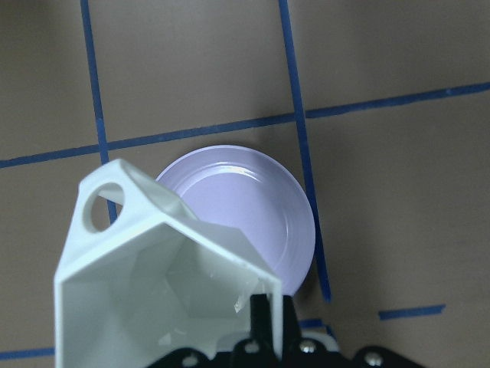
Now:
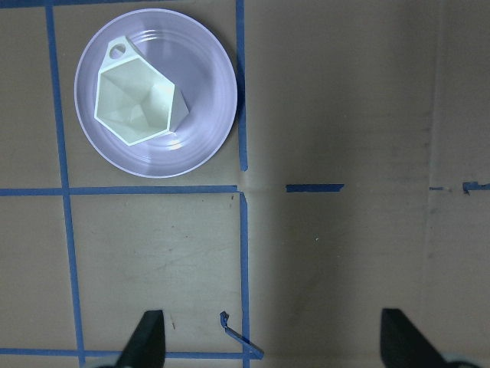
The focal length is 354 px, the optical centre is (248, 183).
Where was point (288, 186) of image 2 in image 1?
[380, 314]
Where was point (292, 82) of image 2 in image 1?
[369, 199]
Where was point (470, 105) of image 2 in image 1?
out of view
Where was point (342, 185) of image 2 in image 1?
[443, 306]
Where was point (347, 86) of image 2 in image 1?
[430, 196]
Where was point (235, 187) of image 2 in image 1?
[320, 321]
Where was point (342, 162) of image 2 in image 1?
[439, 279]
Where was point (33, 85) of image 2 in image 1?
hidden
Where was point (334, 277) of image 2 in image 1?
out of view
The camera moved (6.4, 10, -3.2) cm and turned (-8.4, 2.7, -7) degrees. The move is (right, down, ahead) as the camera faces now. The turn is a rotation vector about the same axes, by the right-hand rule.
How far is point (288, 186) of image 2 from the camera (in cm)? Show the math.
In image 1: (380, 314)
Lens distortion: small
Corrected for the turn = (380, 314) rotated by (8.4, -2.7, 7) degrees = (343, 269)
Shift in y = 269 − 186 = 83 px
Pixels from centre = 269 − 183 = 86 px
Depth = (focal length × move down − pixels from centre × move ahead) / shift = (354 × 10 − 86 × (-3.2)) / 83 = (3540 − (-275.2)) / 83 = 3815.2 / 83 = 46.0 cm
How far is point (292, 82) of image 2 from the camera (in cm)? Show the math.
In image 1: (369, 199)
Lens distortion: small
Corrected for the turn = (369, 199) rotated by (8.4, -2.7, 7) degrees = (351, 161)
Shift in y = 161 − 82 = 79 px
Pixels from centre = 161 − 183 = -22 px
Depth = (focal length × move down − pixels from centre × move ahead) / shift = (354 × 10 − (-22) × (-3.2)) / 79 = (3540 − 70.4) / 79 = 3469.6 / 79 = 43.9 cm
